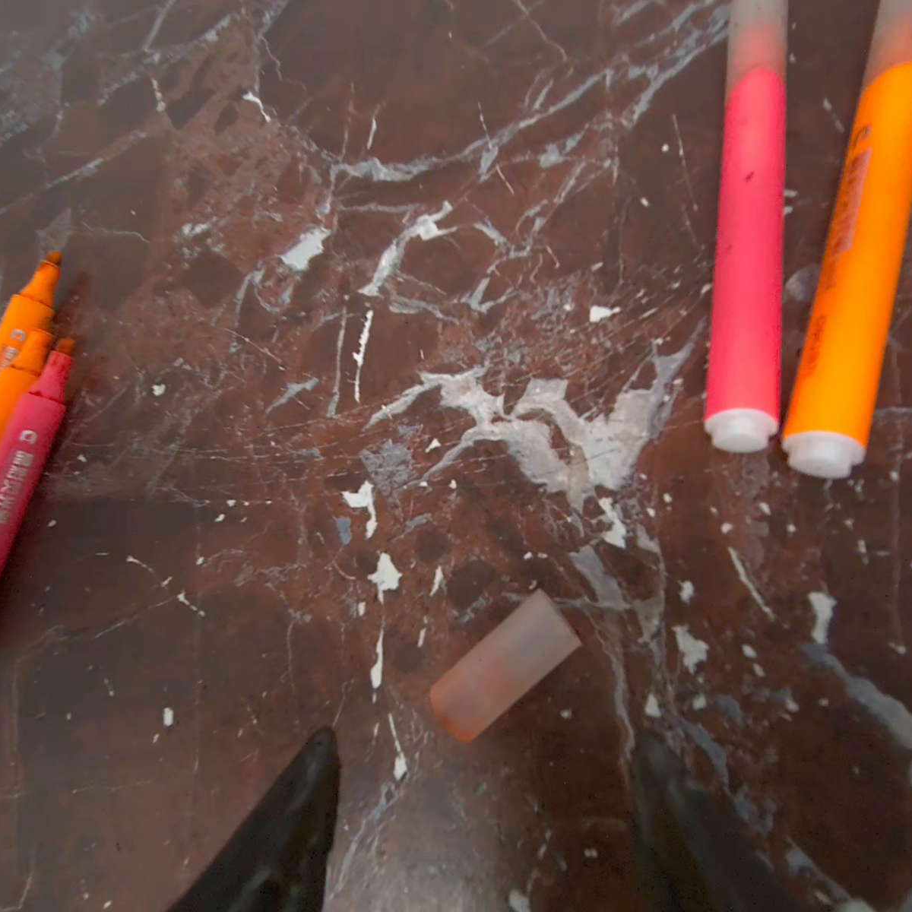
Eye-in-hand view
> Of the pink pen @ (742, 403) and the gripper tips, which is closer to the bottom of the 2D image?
The gripper tips
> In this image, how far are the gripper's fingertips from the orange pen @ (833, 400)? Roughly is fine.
10 cm
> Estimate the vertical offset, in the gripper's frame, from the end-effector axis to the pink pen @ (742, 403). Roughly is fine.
Up 5 cm
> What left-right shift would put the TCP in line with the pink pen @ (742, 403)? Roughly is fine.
Right 6 cm
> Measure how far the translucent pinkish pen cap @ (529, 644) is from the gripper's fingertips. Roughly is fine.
3 cm
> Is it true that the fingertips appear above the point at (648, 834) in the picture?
Yes
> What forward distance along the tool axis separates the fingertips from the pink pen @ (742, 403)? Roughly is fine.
5 cm
